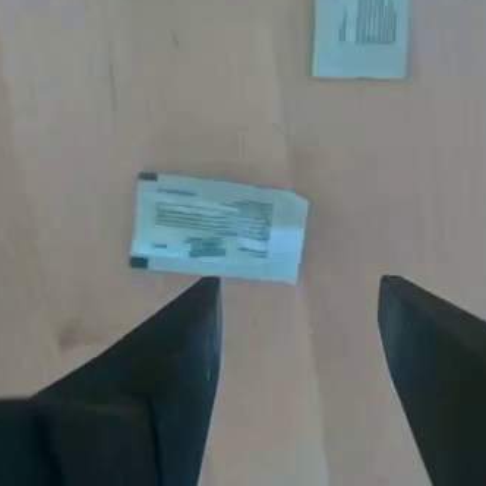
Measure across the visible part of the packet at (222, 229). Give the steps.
Physical size ~ 6.1 cm
Edges: (135, 219), (304, 239)
Size in pixels = sqrt((304 - 135)**2 + (239 - 219)**2) = 170 px
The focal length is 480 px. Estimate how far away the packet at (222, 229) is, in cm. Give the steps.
Depth = focal length * physical size / size in pixels = 480 * 6.1 / 170 = 17.2 cm
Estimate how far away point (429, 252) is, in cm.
18.3
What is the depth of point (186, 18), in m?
0.165
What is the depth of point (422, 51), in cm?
17.2
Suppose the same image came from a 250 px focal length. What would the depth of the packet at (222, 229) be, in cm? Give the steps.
Depth = focal length * physical size / size in pixels = 250 * 6.1 / 170 = 9.0 cm
